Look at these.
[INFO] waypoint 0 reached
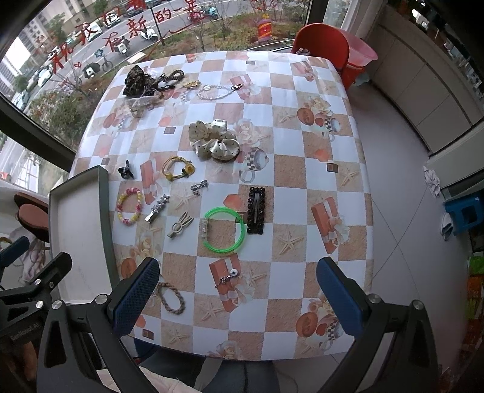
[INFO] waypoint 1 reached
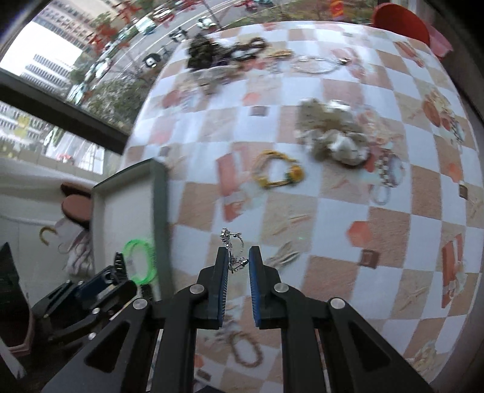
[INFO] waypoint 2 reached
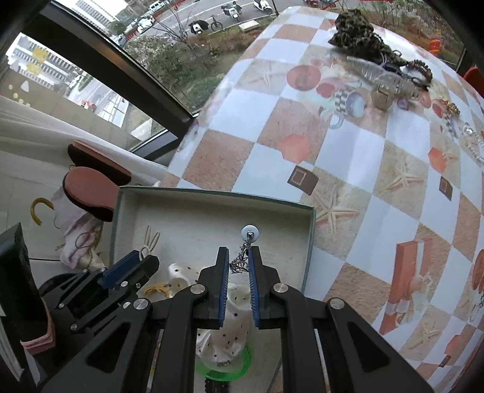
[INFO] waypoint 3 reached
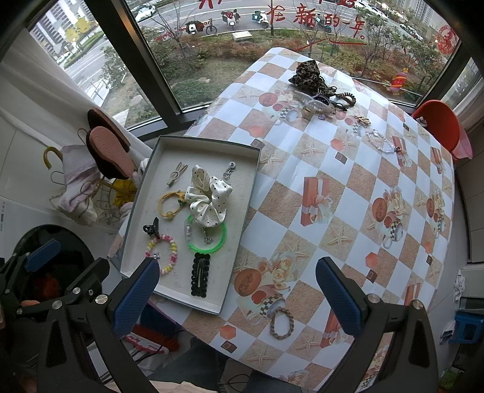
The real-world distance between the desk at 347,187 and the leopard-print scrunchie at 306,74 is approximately 30 cm.
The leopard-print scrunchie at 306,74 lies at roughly 35 cm from the camera.
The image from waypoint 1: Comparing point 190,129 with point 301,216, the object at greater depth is point 190,129.
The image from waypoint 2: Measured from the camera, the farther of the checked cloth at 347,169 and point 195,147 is point 195,147.
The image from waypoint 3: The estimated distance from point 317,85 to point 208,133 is 30 cm.
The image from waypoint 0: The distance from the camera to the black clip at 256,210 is 32 cm.
